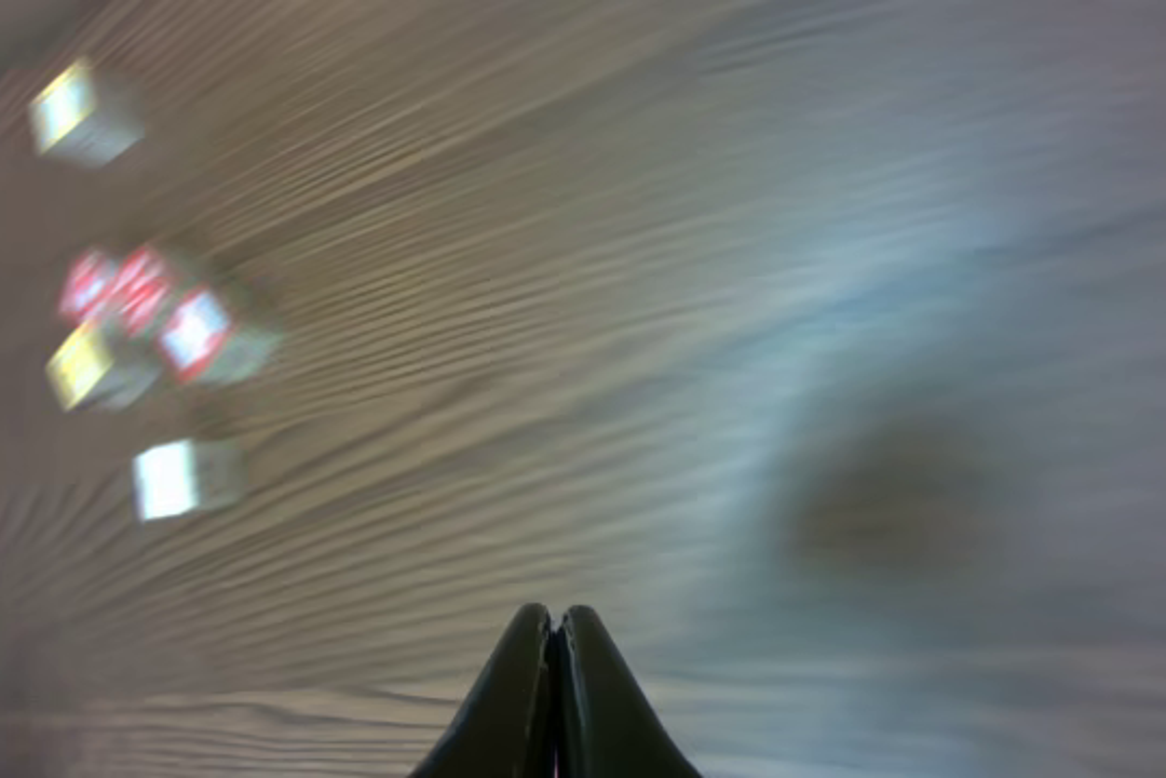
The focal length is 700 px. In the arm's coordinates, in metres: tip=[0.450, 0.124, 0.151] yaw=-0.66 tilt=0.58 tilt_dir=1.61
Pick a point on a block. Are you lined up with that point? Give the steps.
Block: pixel (87, 126)
Where the gripper would land: (734, 490)
Gap right in the image ≈ -0.336 m
Gap up in the image ≈ 0.173 m
Image right, in the arm's axes = (cos(yaw), sin(yaw)) = (cos(-0.66), sin(-0.66)) = (0.790, -0.613)
Image up, in the arm's axes = (-sin(yaw), cos(yaw)) = (0.613, 0.790)
Move = gap right * image right + gap up * image up = -0.336 * (0.790, -0.613) + 0.173 * (0.613, 0.790) = (-0.159, 0.343) m
Goal = tip + move = (0.450, 0.124) + (-0.159, 0.343) = (0.291, 0.467) m
Length of the move = sqrt((-0.159)^2 + 0.343^2) = 0.378 m
Lined up (within 0.02 m)? 0.378 >= 0.02, so no
